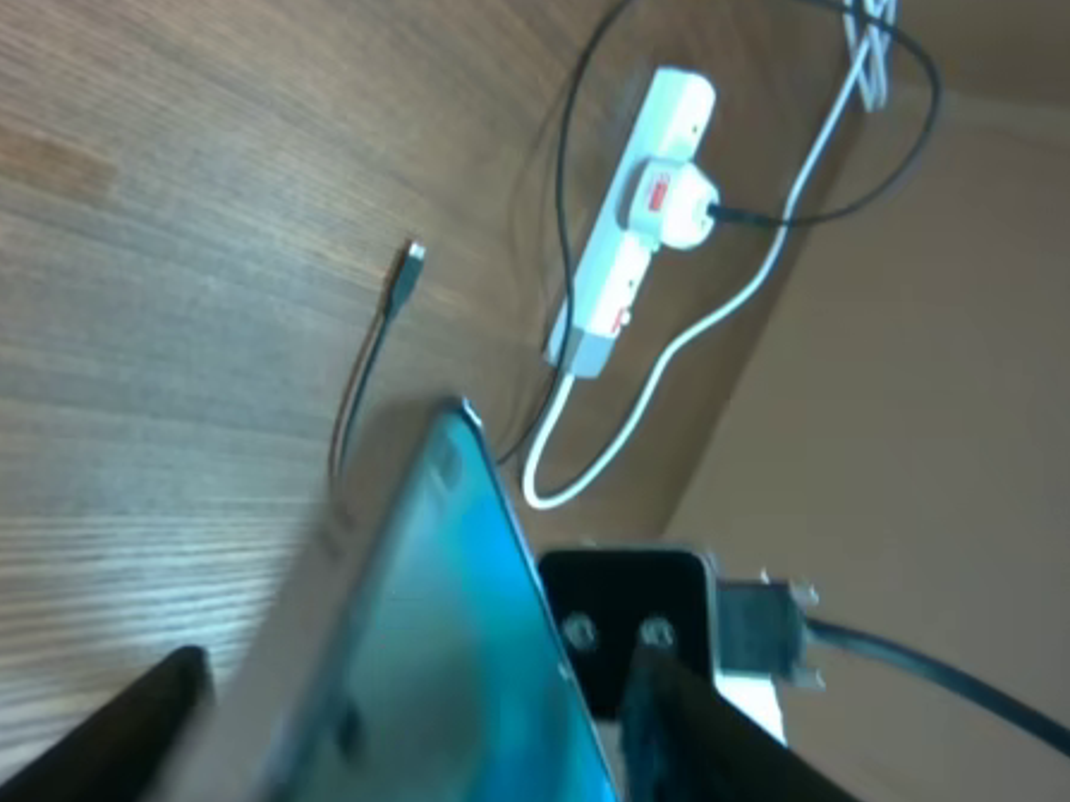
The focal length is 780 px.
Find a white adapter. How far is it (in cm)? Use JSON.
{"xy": [659, 197], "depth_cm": 47.0}
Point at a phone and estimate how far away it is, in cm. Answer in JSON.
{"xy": [372, 700], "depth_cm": 5.5}
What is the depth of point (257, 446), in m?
0.374
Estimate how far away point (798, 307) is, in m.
0.828
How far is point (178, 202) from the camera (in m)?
0.292
